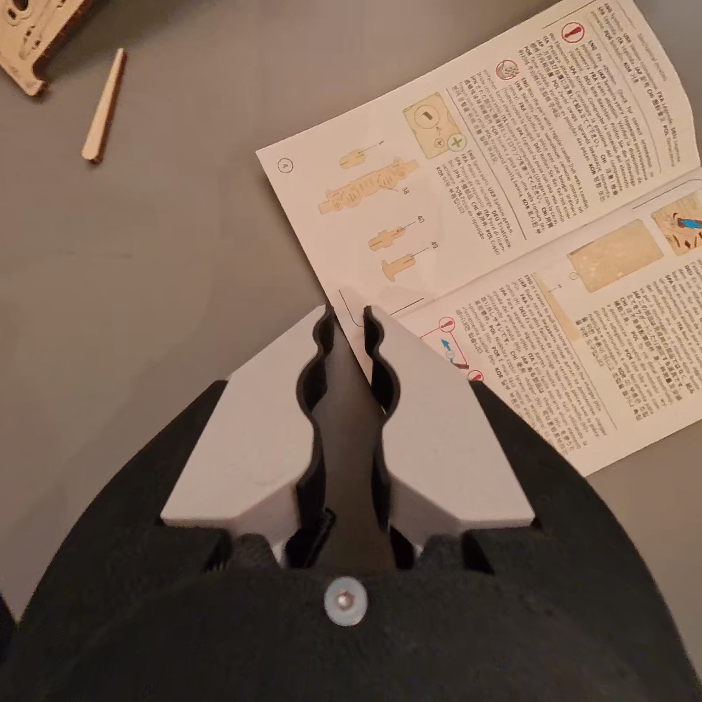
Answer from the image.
Camera-to-point column 516, row 68 range?
A. 526 millimetres B. 239 millimetres C. 161 millimetres D. 354 millimetres
C
Okay, point column 97, row 290 versus point column 291, row 445: which one's closer to the camera?
A. point column 97, row 290 B. point column 291, row 445
B
Tell me the distance between point column 418, row 253 and point column 227, row 367.
A. 94 millimetres B. 284 millimetres C. 164 millimetres D. 492 millimetres
A
Given 70 millimetres, is point column 418, row 253 nearer the camera than that?
A. Yes B. No
B
What's the camera's distance to point column 227, row 367?
A. 156 millimetres B. 259 millimetres
A
What depth does the camera see point column 640, row 183 at?
A. 90 millimetres B. 52 millimetres C. 263 millimetres D. 154 millimetres
D
